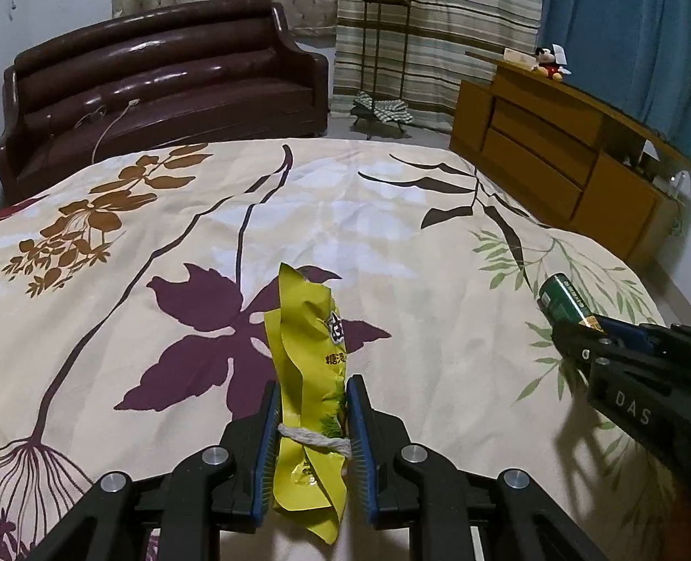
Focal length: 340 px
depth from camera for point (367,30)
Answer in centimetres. 185.4 centimetres
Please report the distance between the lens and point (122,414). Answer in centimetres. 11.8 centimetres
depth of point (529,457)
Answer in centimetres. 12.3 centimetres
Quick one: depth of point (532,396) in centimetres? 14.7 centimetres
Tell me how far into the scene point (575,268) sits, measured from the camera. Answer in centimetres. 23.0 centimetres
